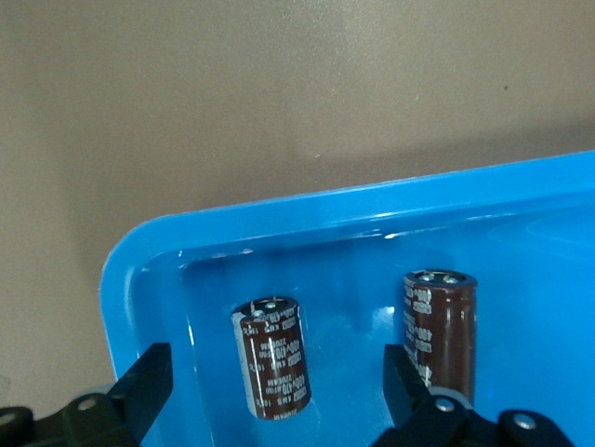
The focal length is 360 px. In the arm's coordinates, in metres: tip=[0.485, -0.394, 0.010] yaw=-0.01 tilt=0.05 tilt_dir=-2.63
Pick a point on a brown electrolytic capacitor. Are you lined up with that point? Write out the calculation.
Brown electrolytic capacitor: at (274, 358)
Where the gripper would land: (277, 363)
Error right in the image ~ 0.000 m
Error up in the image ~ 0.010 m
Image right, in the arm's axes = (cos(yaw), sin(yaw)) = (cos(-0.01), sin(-0.01)) = (1.000, -0.010)
Image up, in the arm's axes = (-sin(yaw), cos(yaw)) = (0.010, 1.000)
Move = error right * image right + error up * image up = 0.000 * (1.000, -0.010) + 0.010 * (0.010, 1.000) = (0.000, 0.010) m
Target = tip + move = (0.485, -0.394) + (0.000, 0.010) = (0.485, -0.384) m
Length of the move = sqrt(0.000**2 + 0.010**2) = 0.010 m
Lined up (within 0.02 m)? 0.010 < 0.02, so yes
